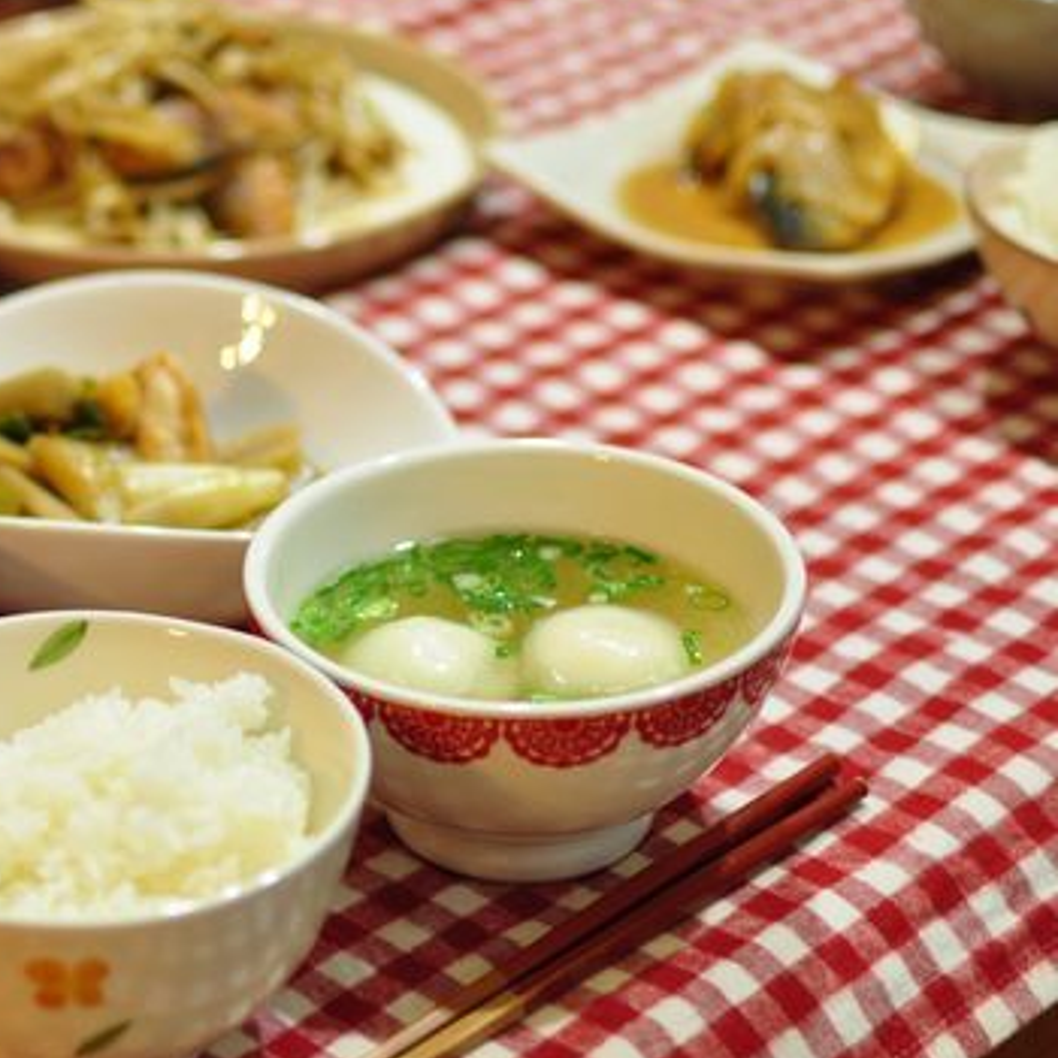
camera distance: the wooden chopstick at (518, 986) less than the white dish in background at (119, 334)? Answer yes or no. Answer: Yes
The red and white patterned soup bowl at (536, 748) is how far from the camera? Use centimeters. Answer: 69.7 cm
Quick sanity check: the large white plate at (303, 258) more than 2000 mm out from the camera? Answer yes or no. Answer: No
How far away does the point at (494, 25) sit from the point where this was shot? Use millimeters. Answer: 1175 mm
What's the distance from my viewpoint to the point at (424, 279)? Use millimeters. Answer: 1001 mm
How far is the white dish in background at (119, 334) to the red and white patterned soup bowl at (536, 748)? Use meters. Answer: 0.250 m
